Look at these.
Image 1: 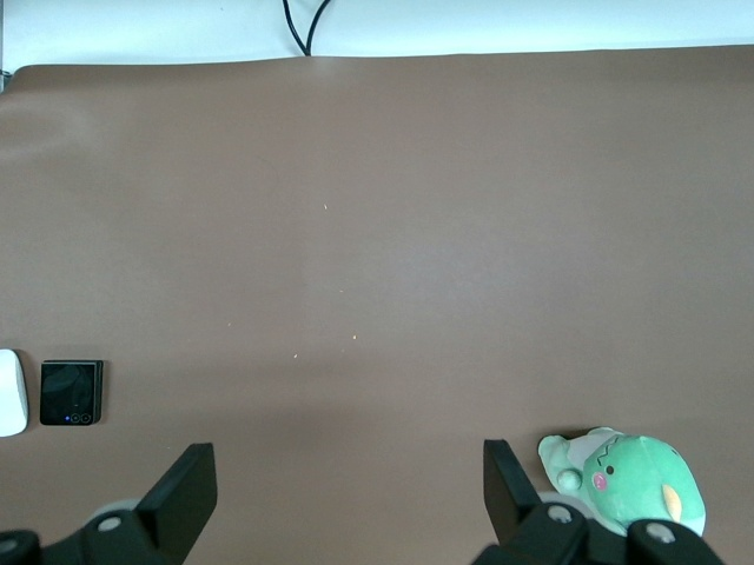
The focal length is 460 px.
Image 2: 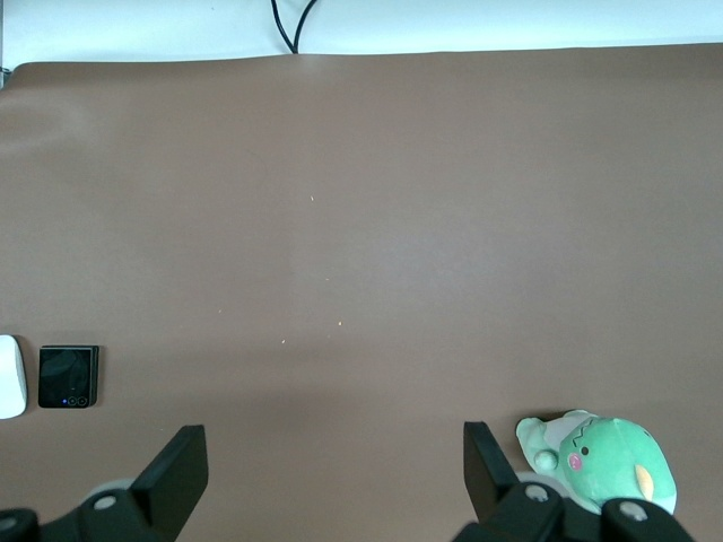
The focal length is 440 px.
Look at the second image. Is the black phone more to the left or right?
left
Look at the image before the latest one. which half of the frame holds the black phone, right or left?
left
